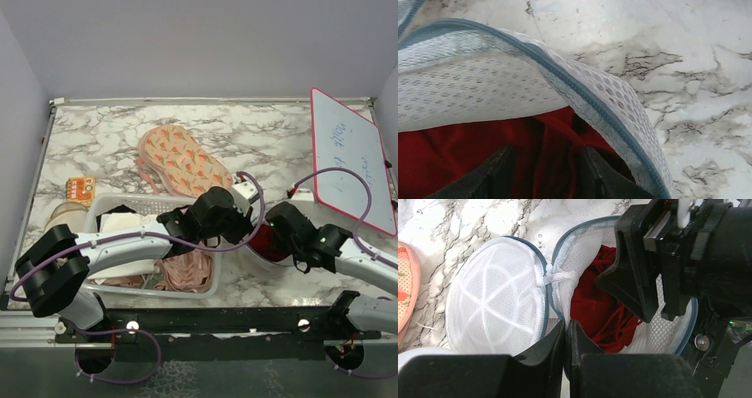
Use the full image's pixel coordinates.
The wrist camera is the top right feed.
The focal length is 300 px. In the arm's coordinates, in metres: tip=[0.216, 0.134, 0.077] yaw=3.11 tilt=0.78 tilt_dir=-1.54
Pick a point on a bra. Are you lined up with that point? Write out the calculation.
Bra: pixel (445, 154)
Where the gripper would land, going straight down: (550, 141)
Error right in the picture ≈ -0.062 m
Error up in the picture ≈ -0.007 m
Picture right, in the arm's axes = (cos(yaw), sin(yaw)) = (cos(3.11), sin(3.11)) = (-1.000, 0.032)
Picture up, in the arm's axes = (-sin(yaw), cos(yaw)) = (-0.032, -1.000)
Move = error right × picture right + error up × picture up = -0.062 × (-1.000, 0.032) + (-0.007) × (-0.032, -1.000) = (0.062, 0.005) m
New position = tip + move = (0.216, 0.134) + (0.062, 0.005) = (0.278, 0.139) m
Length of the move = √(0.062² + 0.005²) = 0.062 m
Lined up (within 0.02 m)? 0.062 ≥ 0.02, so no
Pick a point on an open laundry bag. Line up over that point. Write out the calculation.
Open laundry bag: pixel (493, 86)
Where the gripper would land, going straight down: (550, 141)
Error right in the picture ≈ -0.015 m
Error up in the picture ≈ 0.033 m
Picture right, in the arm's axes = (cos(yaw), sin(yaw)) = (cos(3.11), sin(3.11)) = (-1.000, 0.032)
Picture up, in the arm's axes = (-sin(yaw), cos(yaw)) = (-0.032, -1.000)
Move = error right × picture right + error up × picture up = -0.015 × (-1.000, 0.032) + 0.033 × (-0.032, -1.000) = (0.014, -0.033) m
New position = tip + move = (0.216, 0.134) + (0.014, -0.033) = (0.230, 0.101) m
Length of the move = √(0.014² + (-0.033)²) = 0.036 m
Lined up already (within 0.02 m)? 0.036 ≥ 0.02, so no
